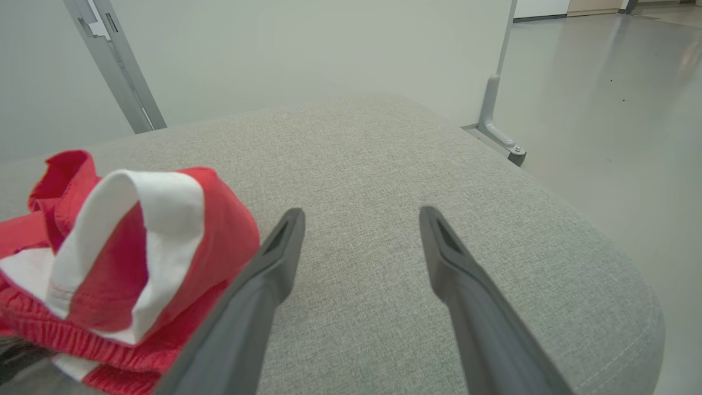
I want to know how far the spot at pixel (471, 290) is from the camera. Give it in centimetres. 7 centimetres
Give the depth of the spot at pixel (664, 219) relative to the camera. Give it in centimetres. 73 centimetres
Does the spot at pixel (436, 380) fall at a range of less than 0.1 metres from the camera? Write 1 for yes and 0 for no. 0
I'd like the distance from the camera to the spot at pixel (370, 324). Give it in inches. 7 inches
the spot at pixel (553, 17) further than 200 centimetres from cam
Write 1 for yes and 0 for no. 1
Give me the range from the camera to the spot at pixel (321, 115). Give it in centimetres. 42 centimetres
